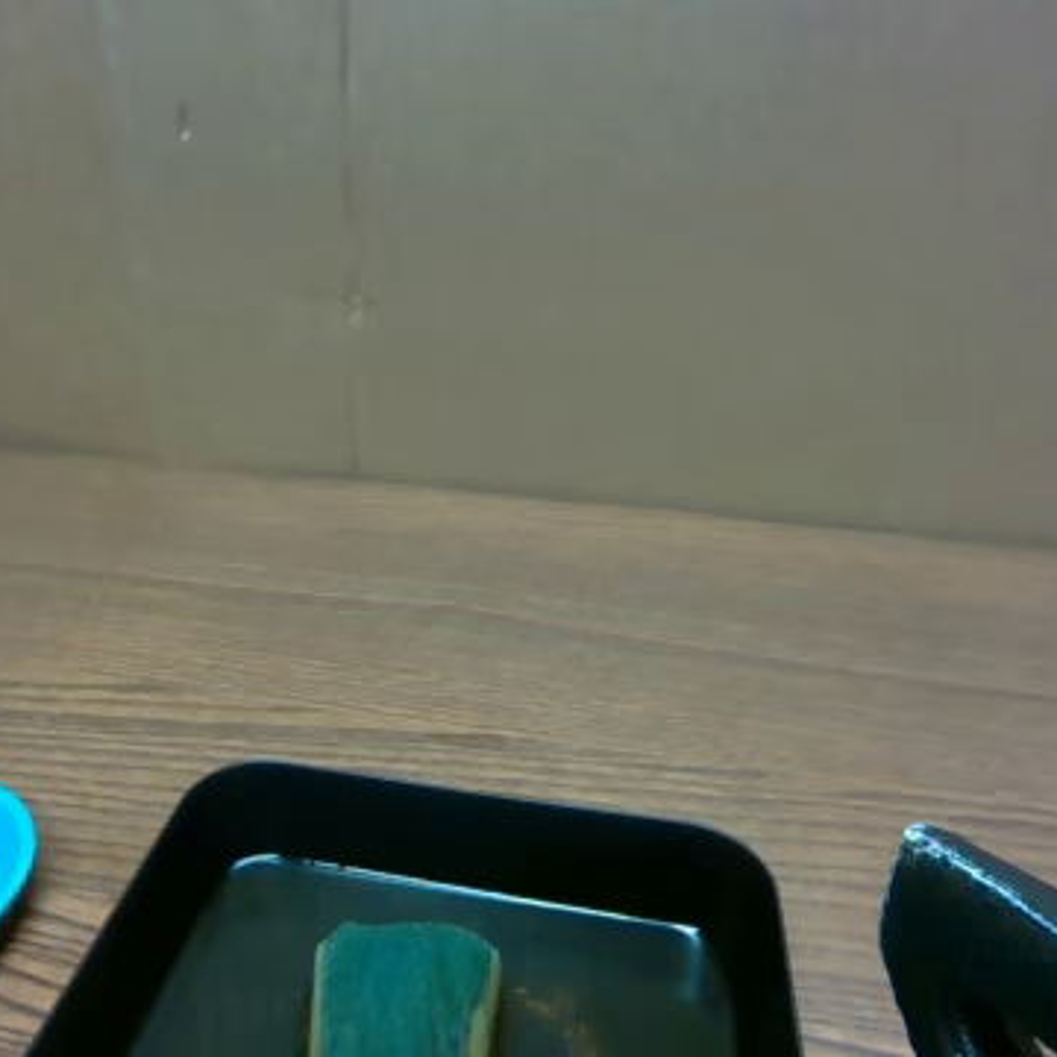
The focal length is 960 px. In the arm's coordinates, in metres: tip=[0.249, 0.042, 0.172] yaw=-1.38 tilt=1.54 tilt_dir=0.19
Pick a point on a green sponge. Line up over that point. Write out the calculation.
Green sponge: at (409, 979)
Where the gripper would land: below the image
Error right in the image ~ -0.001 m
Error up in the image ~ 0.112 m
Image right, in the arm's axes = (cos(yaw), sin(yaw)) = (cos(-1.38), sin(-1.38)) = (0.190, -0.982)
Image up, in the arm's axes = (-sin(yaw), cos(yaw)) = (0.982, 0.190)
Move = error right * image right + error up * image up = -0.001 * (0.190, -0.982) + 0.112 * (0.982, 0.190) = (0.110, 0.022) m
New position = tip + move = (0.249, 0.042) + (0.110, 0.022) = (0.359, 0.064) m
Distance to move = sqrt(0.110**2 + 0.022**2) = 0.112 m
Lined up to begin with (within 0.02 m)? 0.112 >= 0.02, so no
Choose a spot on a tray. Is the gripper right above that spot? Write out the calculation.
Tray: at (623, 905)
Where the gripper would land: below the image
Error right in the image ~ 0.069 m
Error up in the image ~ 0.159 m
Image right, in the arm's axes = (cos(yaw), sin(yaw)) = (cos(-1.38), sin(-1.38)) = (0.190, -0.982)
Image up, in the arm's axes = (-sin(yaw), cos(yaw)) = (0.982, 0.190)
Move = error right * image right + error up * image up = 0.069 * (0.190, -0.982) + 0.159 * (0.982, 0.190) = (0.169, -0.038) m
New position = tip + move = (0.249, 0.042) + (0.169, -0.038) = (0.418, 0.004) m
Distance to move = sqrt(0.169**2 + (-0.038)**2) = 0.173 m
Lined up (within 0.02 m)? 0.173 >= 0.02, so no
